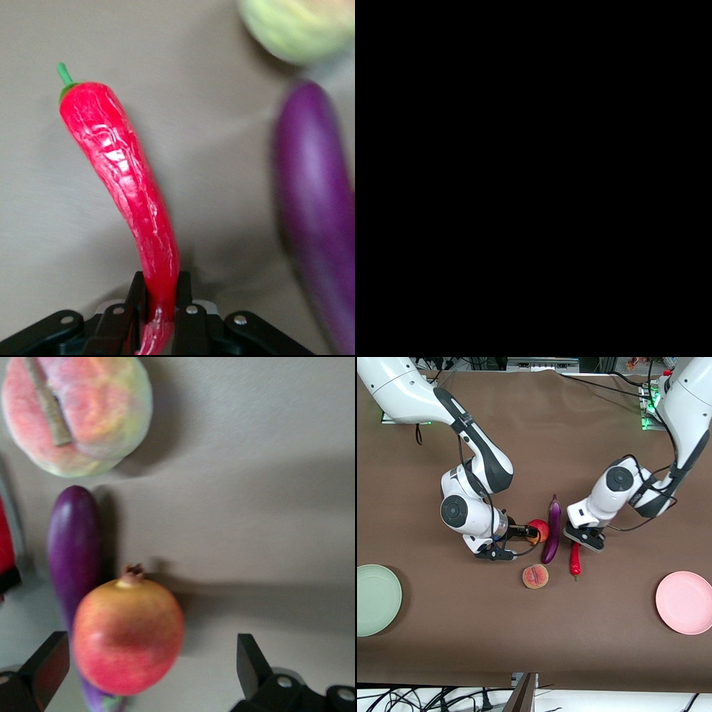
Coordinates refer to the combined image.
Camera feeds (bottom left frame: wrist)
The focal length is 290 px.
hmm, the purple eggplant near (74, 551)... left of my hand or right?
Left
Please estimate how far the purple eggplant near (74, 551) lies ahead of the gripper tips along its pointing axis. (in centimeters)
4cm
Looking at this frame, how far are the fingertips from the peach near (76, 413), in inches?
5in
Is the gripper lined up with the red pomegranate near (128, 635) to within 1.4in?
Yes
